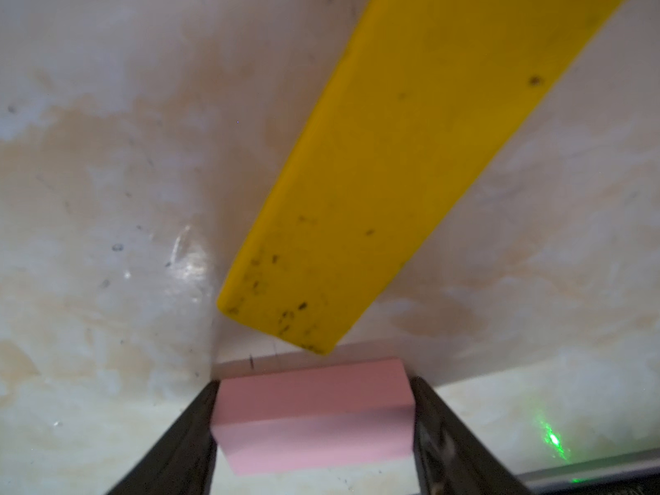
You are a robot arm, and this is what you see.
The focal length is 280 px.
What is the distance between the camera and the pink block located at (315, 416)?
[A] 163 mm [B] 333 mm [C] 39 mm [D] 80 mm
D
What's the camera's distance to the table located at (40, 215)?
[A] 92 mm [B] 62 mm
B
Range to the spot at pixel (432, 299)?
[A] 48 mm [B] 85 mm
B
